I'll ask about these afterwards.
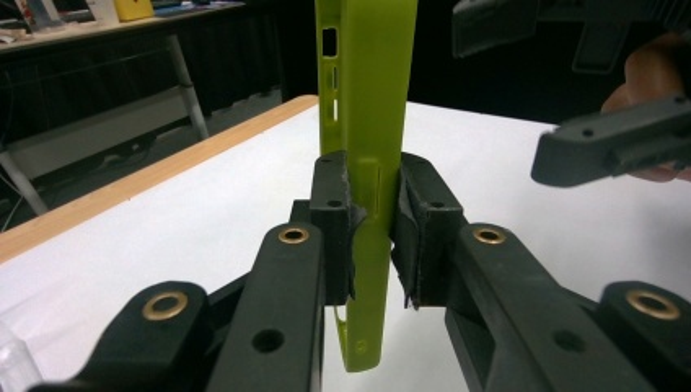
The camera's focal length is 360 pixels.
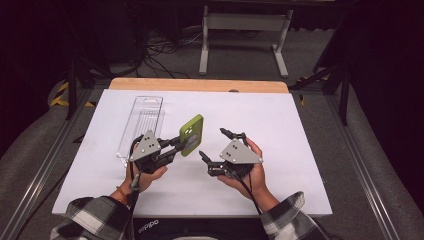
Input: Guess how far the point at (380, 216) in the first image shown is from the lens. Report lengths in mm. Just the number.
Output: 107
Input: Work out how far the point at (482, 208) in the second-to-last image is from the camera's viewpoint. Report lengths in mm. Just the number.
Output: 341
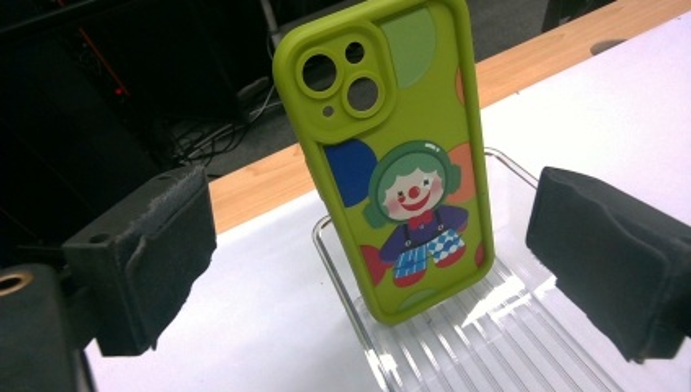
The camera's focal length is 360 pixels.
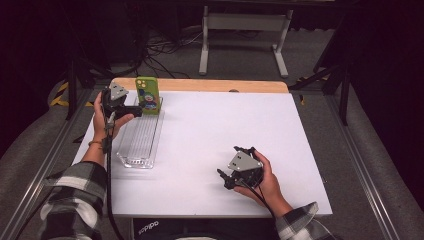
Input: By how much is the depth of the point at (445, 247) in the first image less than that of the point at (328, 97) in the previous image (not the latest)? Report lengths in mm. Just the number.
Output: 45
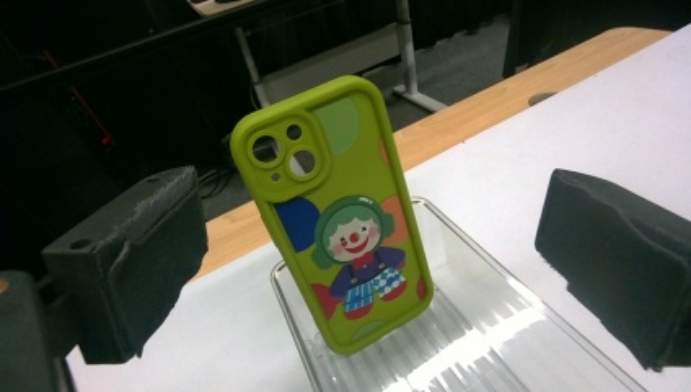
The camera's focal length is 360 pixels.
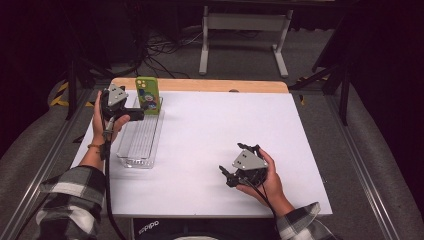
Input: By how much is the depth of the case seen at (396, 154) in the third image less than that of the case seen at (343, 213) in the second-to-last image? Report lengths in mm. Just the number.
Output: 36
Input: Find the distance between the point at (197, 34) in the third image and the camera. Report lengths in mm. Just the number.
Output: 1301
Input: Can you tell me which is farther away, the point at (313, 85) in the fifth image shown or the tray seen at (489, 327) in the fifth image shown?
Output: point at (313, 85) in the fifth image shown
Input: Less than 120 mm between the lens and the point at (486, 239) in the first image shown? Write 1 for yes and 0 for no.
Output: 1
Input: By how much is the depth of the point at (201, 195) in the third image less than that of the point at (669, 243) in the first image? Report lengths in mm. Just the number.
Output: 194
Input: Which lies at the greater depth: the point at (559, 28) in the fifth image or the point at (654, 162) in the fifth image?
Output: point at (559, 28) in the fifth image
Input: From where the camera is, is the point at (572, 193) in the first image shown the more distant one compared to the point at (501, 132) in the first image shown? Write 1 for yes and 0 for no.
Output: 0
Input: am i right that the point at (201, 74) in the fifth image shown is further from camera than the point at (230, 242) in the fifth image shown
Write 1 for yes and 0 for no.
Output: 1
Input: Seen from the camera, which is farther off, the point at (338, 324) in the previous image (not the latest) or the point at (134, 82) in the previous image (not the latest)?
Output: point at (134, 82) in the previous image (not the latest)
